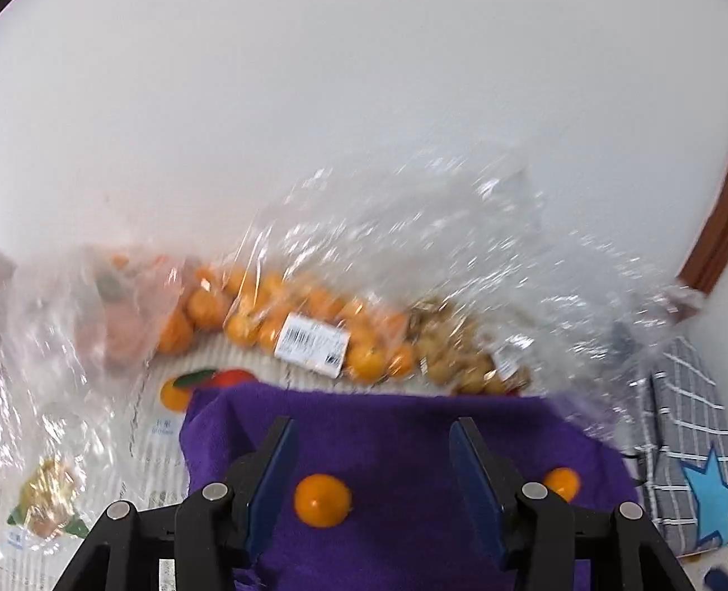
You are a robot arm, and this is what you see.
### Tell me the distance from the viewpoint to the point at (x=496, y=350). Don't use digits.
Twenty-eight centimetres.

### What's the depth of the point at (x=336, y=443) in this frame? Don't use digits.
Twenty-two centimetres.

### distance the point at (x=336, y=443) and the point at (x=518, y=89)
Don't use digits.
Thirty-six centimetres.

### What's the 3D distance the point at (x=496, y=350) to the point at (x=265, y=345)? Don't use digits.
Twenty centimetres.

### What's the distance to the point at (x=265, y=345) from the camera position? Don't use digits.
Twenty-eight centimetres.

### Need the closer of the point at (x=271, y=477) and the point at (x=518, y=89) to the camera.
The point at (x=271, y=477).

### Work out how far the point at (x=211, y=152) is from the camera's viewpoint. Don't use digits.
Twenty-eight centimetres.

